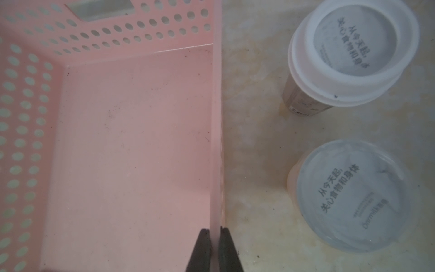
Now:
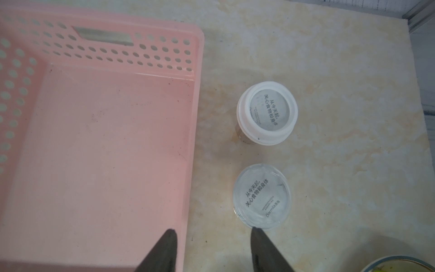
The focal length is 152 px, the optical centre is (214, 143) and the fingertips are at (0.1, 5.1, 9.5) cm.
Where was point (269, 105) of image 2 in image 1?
[347, 37]
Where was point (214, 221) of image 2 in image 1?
[266, 228]
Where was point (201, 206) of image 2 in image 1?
[245, 209]
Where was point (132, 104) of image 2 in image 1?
[147, 90]
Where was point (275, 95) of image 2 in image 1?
[359, 14]
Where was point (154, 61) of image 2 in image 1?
[163, 28]
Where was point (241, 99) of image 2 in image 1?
[295, 37]
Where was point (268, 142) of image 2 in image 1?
[356, 100]
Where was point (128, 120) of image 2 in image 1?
[144, 110]
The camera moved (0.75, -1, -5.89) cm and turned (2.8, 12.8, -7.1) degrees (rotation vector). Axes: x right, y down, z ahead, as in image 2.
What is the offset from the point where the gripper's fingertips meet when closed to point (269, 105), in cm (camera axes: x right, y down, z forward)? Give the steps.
In image 1: (347, 37)
Lens distortion: small
With the camera's turn undone = (347, 37) rotated by (-2.8, -12.8, 7.1) degrees = (303, 74)
Shift in x = 303 − 269 = 34 px
Pixels from centre = 303 − 214 = 89 px
Depth = (focal length × move right − pixels from centre × move ahead) / shift = (152 × 0.75 − 89 × (-5.89)) / 34 = (114 − (-524.21)) / 34 = 638.21 / 34 = 18.8 cm
Right of the camera ≈ 6.7 cm
Down from the camera ≈ -4.4 cm
Offset = (right, down, depth) − fingertips = (6.7, -4.4, 18.8) − (0.1, 5.1, 9.5) = (6.6, -9.5, 9.3) cm
Between the fingers? no
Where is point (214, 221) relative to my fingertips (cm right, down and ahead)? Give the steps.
In image 1: (266, 228)
Lens distortion: small, but non-square pixels can throw off triangulation
Estimated depth ≈ 22.0 cm
Right of the camera ≈ 0.0 cm
Down from the camera ≈ 10.4 cm
Offset = (right, down, depth) − fingertips = (0.0, 10.4, 22.0) − (0.1, 5.1, 9.5) = (-0.1, 5.3, 12.5) cm
Between the fingers? no
